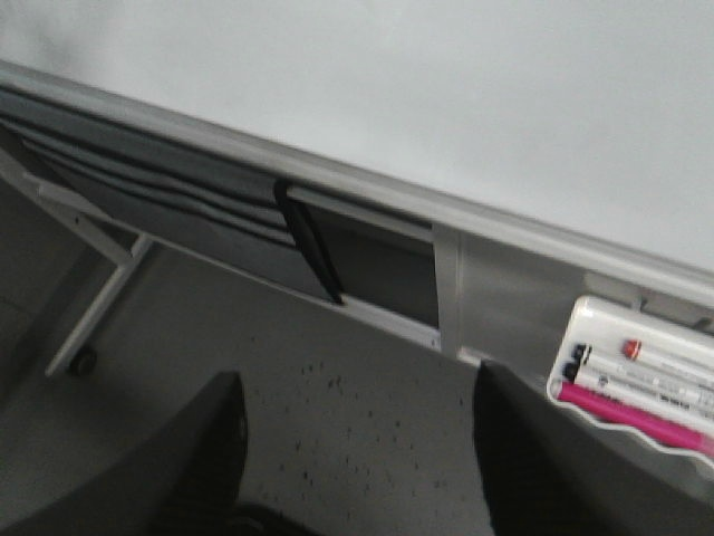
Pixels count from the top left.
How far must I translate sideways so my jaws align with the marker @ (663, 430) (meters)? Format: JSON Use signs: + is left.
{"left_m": -0.203}
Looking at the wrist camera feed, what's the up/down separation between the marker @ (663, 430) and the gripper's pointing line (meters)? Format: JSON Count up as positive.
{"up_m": -0.167}
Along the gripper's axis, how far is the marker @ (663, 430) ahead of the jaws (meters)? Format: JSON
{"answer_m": 0.201}
